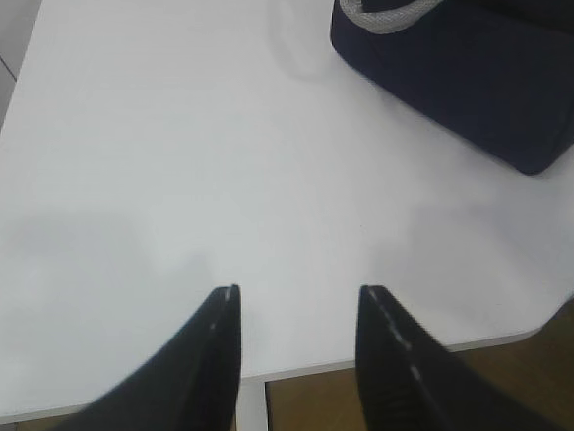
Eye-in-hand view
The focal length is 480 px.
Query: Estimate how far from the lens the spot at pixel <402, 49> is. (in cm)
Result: 35.3 centimeters
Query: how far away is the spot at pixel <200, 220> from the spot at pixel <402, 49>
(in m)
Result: 0.194 meters
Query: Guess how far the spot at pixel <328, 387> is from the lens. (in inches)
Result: 11.4 inches
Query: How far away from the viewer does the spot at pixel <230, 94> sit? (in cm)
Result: 42.4 centimeters
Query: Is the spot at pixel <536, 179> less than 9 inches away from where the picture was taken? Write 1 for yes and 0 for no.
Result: 0
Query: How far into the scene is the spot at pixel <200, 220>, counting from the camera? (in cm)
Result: 35.0 centimeters
